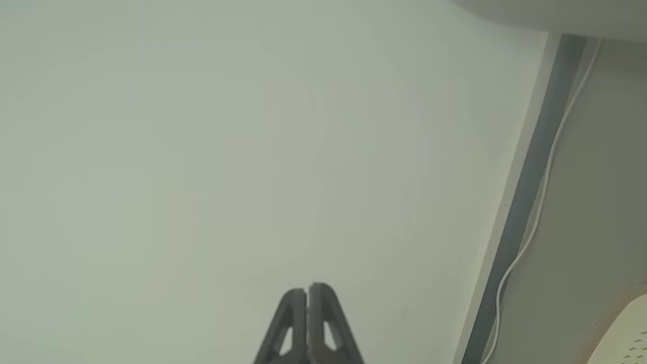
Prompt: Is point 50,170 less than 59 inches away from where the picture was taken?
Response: yes

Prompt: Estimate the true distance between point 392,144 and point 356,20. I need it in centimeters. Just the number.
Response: 20.5

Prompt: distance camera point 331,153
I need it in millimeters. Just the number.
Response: 749

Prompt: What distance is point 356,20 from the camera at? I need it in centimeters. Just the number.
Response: 69.6

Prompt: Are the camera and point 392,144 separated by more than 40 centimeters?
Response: yes

